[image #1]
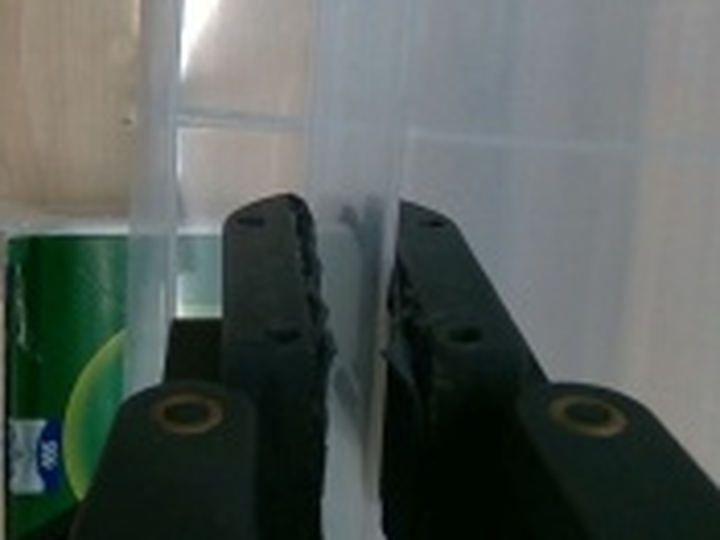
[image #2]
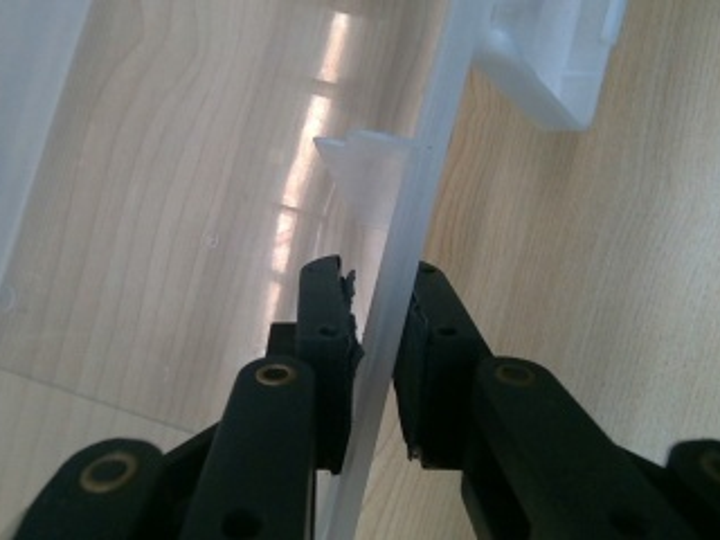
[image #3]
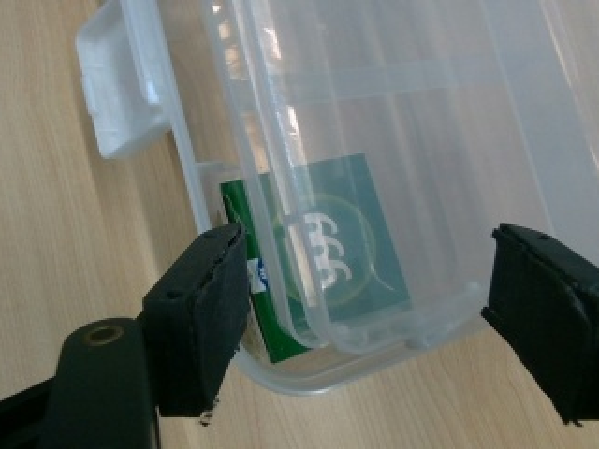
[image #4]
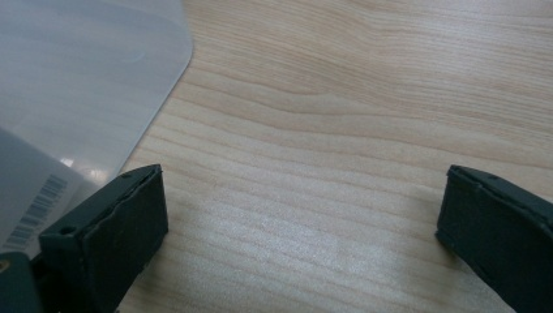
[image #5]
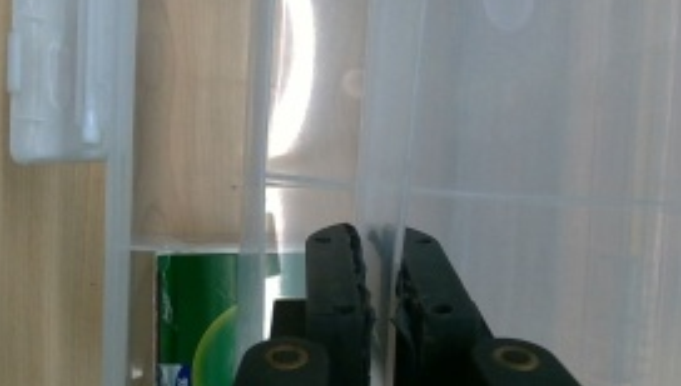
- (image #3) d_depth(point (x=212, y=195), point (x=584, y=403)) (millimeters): 104
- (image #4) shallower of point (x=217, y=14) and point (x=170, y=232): point (x=170, y=232)
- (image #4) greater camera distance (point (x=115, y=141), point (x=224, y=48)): point (x=224, y=48)
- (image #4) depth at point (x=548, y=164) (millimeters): 105
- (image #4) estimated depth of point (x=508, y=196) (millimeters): 64
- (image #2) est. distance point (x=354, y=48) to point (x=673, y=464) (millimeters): 168
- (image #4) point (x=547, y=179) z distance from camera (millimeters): 103
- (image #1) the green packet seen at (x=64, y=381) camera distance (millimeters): 164
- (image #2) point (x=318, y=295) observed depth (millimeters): 93
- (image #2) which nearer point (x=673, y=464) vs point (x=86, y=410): point (x=673, y=464)
